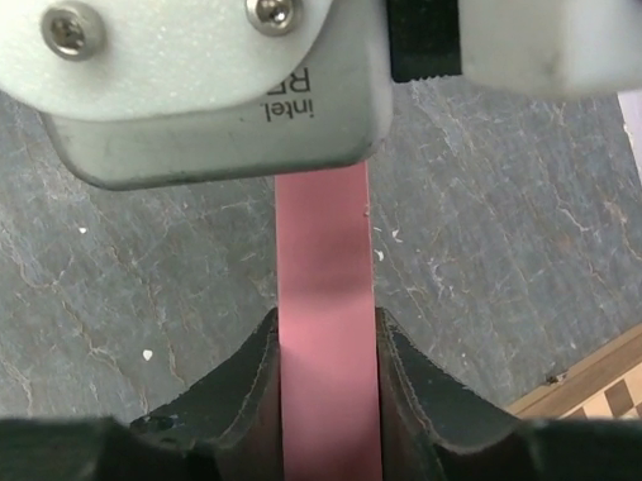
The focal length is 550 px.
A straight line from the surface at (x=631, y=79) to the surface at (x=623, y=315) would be 60.4cm long.
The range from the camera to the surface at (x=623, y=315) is 56.0cm.
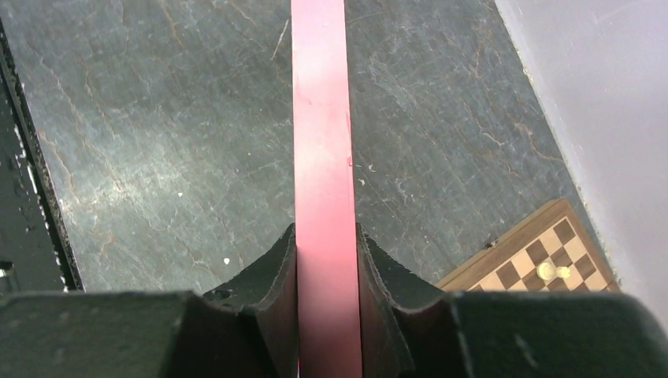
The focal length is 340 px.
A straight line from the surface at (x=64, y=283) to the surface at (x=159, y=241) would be 10.2cm long.
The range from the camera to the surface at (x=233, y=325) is 4.4cm.
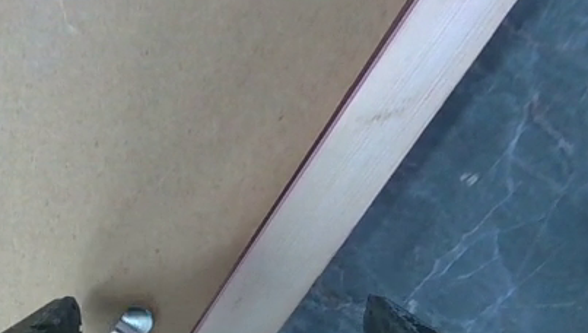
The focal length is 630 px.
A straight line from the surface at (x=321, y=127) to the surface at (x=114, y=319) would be 7.0cm long.
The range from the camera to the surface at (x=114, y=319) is 15.2cm.
